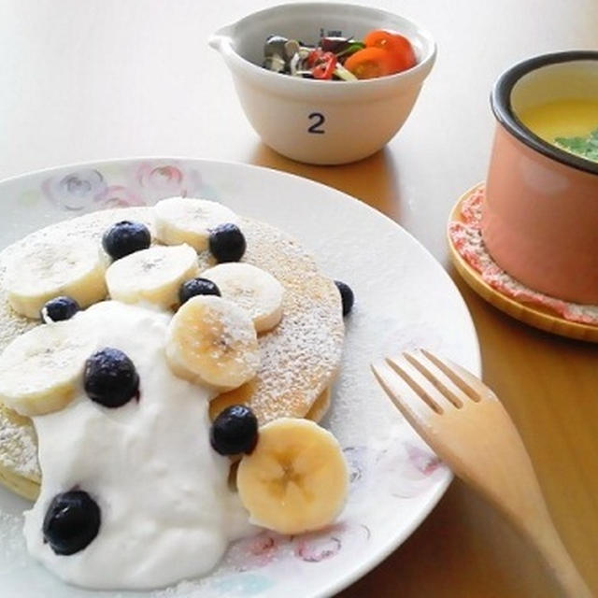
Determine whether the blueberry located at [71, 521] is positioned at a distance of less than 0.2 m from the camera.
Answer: no
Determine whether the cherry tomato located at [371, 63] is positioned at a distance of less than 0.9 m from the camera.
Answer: yes
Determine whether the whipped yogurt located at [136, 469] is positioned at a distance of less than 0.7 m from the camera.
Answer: yes
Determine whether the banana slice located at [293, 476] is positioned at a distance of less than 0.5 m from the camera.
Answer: yes
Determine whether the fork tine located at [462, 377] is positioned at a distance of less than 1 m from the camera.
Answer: yes
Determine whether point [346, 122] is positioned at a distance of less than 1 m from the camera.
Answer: yes
